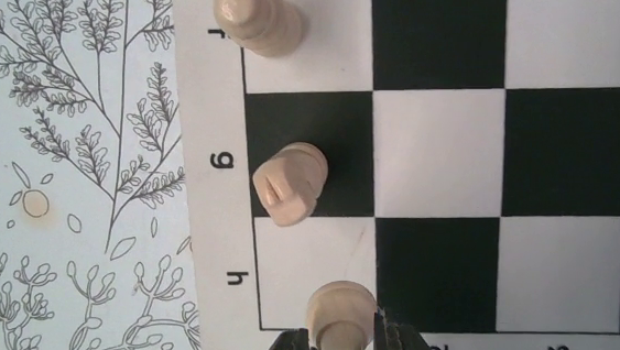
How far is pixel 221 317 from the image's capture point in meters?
0.153

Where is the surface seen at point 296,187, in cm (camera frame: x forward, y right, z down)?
(10.7, -0.3, 0.3)

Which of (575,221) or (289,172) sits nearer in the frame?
(289,172)

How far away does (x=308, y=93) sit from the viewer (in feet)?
0.451

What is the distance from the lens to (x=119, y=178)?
151mm

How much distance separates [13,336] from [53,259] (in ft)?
0.110

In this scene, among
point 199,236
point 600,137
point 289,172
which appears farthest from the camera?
point 199,236

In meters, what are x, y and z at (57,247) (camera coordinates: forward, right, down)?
(0.158, -0.082, 0.024)

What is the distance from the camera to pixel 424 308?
0.144 metres

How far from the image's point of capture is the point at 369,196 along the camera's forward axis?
140 mm

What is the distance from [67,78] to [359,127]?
89 millimetres

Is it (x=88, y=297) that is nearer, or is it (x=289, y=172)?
(x=289, y=172)

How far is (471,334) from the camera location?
143mm

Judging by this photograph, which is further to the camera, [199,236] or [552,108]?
[199,236]

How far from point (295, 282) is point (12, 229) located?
0.309 ft

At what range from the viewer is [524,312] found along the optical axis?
0.459ft

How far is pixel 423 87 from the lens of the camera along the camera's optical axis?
0.133 m

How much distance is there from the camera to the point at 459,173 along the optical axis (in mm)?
135

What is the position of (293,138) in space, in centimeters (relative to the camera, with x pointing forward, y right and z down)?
(14.0, -0.5, -1.1)

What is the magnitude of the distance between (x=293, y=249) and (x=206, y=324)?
0.128 ft

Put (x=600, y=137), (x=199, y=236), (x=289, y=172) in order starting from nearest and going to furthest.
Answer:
1. (x=289, y=172)
2. (x=600, y=137)
3. (x=199, y=236)

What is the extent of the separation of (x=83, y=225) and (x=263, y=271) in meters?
0.060

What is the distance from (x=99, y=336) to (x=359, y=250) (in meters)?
0.093
